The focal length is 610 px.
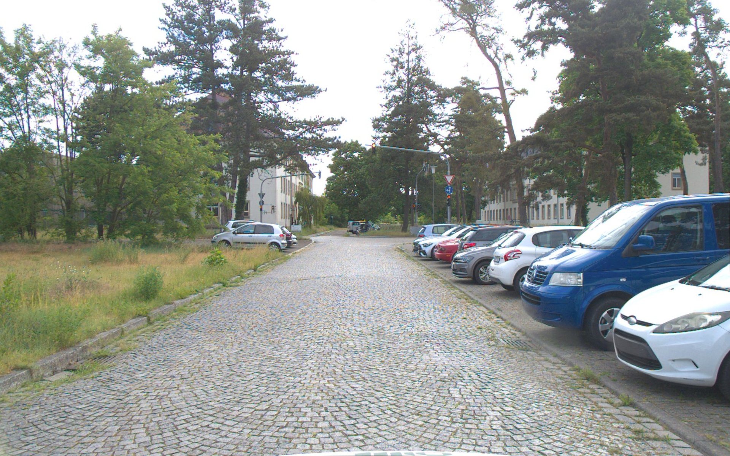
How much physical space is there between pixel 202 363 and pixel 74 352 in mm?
1751

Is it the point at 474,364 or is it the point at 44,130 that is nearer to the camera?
the point at 474,364

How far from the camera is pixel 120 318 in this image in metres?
9.48

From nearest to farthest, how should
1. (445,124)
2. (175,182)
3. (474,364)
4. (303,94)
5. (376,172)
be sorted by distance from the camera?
1. (474,364)
2. (175,182)
3. (303,94)
4. (445,124)
5. (376,172)

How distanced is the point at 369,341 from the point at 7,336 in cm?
446

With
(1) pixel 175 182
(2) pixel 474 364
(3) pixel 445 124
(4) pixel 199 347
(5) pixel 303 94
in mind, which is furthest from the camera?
(3) pixel 445 124

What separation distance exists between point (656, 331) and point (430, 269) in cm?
1563

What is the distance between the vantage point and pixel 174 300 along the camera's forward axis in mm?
12043

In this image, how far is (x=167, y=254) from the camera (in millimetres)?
26578

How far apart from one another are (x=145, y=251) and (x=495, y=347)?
21748 mm

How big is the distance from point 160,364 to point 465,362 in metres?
3.49

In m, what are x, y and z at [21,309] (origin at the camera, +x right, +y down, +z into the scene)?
(-4.92, 1.14, 8.63)

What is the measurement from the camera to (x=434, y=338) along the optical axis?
847 cm

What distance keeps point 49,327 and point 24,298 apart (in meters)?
2.69

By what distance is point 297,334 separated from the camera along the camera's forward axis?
28.0 ft

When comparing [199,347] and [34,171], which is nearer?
[199,347]

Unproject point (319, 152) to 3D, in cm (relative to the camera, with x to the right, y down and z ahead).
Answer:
(-407, -540, 4846)

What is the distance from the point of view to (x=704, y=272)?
22.8 ft

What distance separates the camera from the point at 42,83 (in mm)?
30406

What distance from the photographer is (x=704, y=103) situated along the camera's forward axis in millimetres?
64308

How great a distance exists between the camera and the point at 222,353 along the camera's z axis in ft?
24.4

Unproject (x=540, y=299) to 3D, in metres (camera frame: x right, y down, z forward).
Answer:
(2.33, 0.98, 8.44)

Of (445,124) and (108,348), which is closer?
(108,348)
